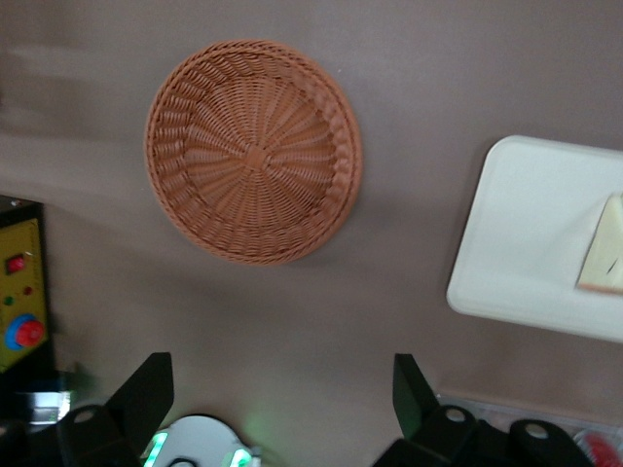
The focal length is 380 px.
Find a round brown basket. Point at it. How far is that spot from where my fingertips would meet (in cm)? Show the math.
Where the fingertips would meet: pixel (286, 359), depth ≈ 16.3 cm
Round brown basket: pixel (254, 145), depth ≈ 53.1 cm
Ahead = object depth - fingertip depth = 53.1 - 16.3 = 36.8 cm
Right of the fingertips ≈ -7.2 cm
Down from the fingertips ≈ -18.4 cm
Straight-line distance = √(ahead² + right² + down²) = √(36.8² + (-7.2)² + (-18.4)²) = 41.8 cm
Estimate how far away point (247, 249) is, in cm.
55.2
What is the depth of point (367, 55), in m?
0.49
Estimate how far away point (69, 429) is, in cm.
9.8
